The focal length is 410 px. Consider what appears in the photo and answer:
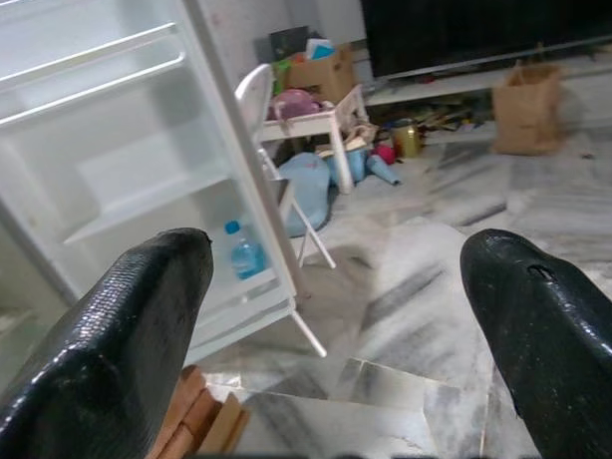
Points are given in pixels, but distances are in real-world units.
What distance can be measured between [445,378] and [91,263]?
83.4 centimetres

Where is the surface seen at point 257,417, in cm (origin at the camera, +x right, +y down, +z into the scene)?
(-12.3, 48.2, 104.6)

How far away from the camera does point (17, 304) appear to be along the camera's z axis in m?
0.850

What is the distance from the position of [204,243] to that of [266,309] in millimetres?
806

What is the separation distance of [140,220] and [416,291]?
2.836 feet

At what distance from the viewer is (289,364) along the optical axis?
45.87 inches

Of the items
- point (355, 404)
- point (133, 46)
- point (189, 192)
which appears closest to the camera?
point (133, 46)

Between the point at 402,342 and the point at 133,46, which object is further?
the point at 402,342

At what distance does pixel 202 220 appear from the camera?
2.607 feet

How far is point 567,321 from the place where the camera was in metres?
0.064

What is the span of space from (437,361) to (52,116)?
98.4 centimetres

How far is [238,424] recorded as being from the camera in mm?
1029

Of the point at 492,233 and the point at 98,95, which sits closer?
the point at 492,233

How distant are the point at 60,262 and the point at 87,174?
15.9 cm

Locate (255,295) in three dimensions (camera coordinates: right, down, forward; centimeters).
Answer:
(-10.8, 14.3, 88.3)

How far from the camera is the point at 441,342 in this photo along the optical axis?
3.567 ft

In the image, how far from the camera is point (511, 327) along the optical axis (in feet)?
0.255

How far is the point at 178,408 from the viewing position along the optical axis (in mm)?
921

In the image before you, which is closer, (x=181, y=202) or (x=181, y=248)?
(x=181, y=248)

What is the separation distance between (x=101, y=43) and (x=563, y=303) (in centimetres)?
74.2

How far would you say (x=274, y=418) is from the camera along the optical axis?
102.9 centimetres

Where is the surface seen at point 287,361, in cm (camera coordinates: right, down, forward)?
(-5.3, 38.1, 117.8)

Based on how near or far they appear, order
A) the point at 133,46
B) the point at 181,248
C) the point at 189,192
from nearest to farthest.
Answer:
1. the point at 181,248
2. the point at 133,46
3. the point at 189,192
